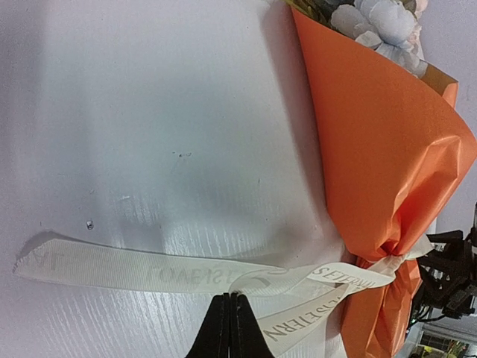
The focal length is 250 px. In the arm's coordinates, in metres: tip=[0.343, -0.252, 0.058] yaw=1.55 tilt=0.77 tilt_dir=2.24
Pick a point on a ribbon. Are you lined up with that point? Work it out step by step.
Ribbon: pixel (149, 272)
Spot straight below the gripper: (176, 266)
Error right in the picture: about -0.017 m
Error up in the picture: about -0.001 m
Picture right, in the arm's axes = (cos(yaw), sin(yaw)) = (cos(1.55), sin(1.55)) = (0.021, 1.000)
Picture up, in the arm's axes = (-sin(yaw), cos(yaw)) = (-1.000, 0.021)
Move = error right * picture right + error up * picture up = -0.017 * (0.021, 1.000) + (-0.001) * (-1.000, 0.021) = (0.001, -0.017) m
Target = tip + move = (0.343, -0.252) + (0.001, -0.017) = (0.344, -0.269) m
Length of the move = sqrt(0.001^2 + (-0.017)^2) = 0.017 m
Lined up (within 0.02 m)? 0.017 < 0.02, so yes
